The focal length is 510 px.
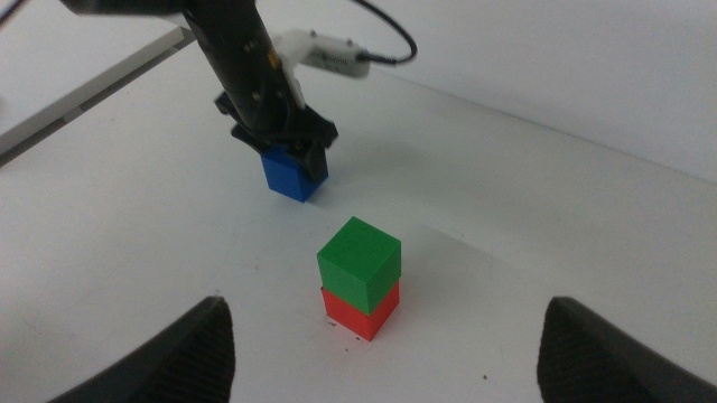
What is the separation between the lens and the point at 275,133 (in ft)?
1.626

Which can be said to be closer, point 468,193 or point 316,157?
point 316,157

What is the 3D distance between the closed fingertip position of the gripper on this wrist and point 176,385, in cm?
5.0

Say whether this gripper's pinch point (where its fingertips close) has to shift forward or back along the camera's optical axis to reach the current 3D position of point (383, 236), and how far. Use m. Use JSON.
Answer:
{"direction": "forward", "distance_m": 0.295}

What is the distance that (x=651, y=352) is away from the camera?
91 millimetres

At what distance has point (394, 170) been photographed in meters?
0.604

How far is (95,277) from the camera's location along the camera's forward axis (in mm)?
527

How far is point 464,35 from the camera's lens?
61.6 cm

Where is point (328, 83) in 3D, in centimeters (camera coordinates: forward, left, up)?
(71.8, 4.3, 16.6)

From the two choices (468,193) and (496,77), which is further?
(496,77)

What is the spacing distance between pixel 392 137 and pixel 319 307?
251 mm

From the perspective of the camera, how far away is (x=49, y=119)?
28.54 inches

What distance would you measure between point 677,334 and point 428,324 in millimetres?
222

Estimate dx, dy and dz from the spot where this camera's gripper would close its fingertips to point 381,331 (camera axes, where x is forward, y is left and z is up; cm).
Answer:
(35.2, -1.4, -9.0)

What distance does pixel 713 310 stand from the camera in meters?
0.470

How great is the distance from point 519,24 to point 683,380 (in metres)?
0.550

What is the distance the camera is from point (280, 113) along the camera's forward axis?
1.577ft

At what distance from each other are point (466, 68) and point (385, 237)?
32.8 cm

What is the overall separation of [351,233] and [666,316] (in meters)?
0.304

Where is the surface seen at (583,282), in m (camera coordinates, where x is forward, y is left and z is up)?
(0.495, -0.218, -0.080)

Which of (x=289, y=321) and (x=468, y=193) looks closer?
(x=289, y=321)

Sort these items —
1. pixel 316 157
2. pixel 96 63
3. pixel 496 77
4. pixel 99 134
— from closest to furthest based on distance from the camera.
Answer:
1. pixel 316 157
2. pixel 496 77
3. pixel 99 134
4. pixel 96 63

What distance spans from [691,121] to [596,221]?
5.54 inches

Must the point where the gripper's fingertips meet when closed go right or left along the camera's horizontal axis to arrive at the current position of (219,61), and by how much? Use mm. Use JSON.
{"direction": "left", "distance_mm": 122}

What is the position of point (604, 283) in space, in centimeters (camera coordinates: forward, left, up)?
(49.4, -23.8, -8.1)

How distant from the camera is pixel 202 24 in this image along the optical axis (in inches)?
15.22

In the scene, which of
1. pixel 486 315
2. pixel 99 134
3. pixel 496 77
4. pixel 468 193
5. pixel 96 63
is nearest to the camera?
pixel 486 315
